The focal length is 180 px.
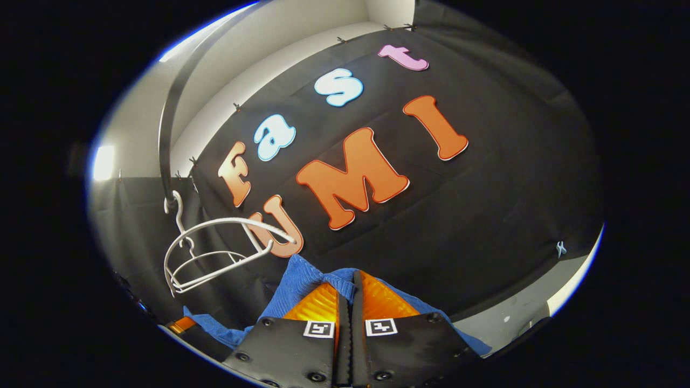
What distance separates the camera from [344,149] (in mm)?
666

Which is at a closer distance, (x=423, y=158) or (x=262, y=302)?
(x=423, y=158)

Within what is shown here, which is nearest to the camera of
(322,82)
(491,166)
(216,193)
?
(491,166)

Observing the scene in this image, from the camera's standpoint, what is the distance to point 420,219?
618 mm

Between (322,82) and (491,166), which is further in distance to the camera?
(322,82)

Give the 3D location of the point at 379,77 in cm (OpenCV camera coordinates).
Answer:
(15.9, -65.2, 61.9)

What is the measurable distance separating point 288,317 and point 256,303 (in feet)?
3.20

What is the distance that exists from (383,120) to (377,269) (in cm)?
70.5

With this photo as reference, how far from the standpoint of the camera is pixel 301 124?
71.9 centimetres

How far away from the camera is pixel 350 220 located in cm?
67.1

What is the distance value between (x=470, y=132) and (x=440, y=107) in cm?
17.5

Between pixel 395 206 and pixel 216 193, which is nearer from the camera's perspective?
pixel 395 206

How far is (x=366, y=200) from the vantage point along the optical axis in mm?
650

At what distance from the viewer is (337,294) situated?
100mm

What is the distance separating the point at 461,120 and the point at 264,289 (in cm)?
131.2

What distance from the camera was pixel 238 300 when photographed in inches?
26.87

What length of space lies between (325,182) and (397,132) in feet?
1.20

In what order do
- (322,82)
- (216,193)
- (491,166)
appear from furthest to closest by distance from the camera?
1. (216,193)
2. (322,82)
3. (491,166)

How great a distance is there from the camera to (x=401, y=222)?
63.4cm

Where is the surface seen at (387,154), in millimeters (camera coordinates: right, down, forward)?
(159, -191, 629)

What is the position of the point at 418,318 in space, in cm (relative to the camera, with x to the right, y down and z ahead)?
(3.6, 6.9, 6.1)

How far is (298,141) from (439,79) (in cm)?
77.4

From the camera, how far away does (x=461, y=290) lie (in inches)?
24.62
